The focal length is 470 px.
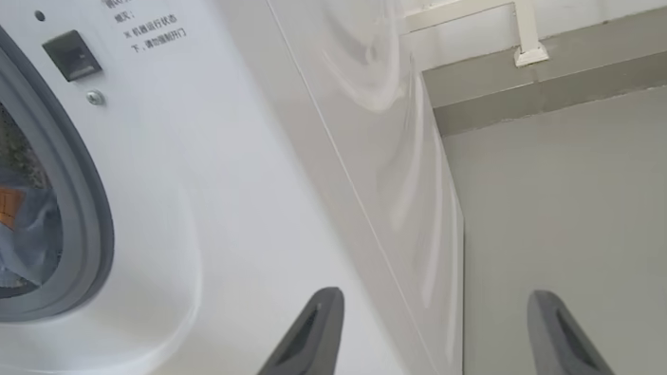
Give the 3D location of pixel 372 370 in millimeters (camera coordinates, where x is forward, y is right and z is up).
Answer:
(326, 28, -132)

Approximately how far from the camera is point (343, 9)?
349mm

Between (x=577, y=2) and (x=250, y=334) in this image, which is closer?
(x=250, y=334)

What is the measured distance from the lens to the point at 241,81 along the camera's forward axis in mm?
222

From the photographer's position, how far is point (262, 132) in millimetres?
234

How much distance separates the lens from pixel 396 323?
0.321 metres

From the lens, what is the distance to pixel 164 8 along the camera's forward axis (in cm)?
21.2

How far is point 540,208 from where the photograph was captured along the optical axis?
2.129 feet

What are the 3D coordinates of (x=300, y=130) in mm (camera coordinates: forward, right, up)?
(251, -16, 29)

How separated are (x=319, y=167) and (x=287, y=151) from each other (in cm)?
2.7

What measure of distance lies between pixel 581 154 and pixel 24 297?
734mm

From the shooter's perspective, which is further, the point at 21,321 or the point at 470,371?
the point at 470,371

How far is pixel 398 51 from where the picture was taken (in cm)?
48.5

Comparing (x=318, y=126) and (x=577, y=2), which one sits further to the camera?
(x=577, y=2)

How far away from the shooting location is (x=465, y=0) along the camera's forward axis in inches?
33.44

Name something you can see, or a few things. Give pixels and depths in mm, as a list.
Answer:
- gasket (88, 197): 308 mm

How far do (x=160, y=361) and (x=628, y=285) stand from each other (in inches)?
19.02

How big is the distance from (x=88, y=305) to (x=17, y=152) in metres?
0.122
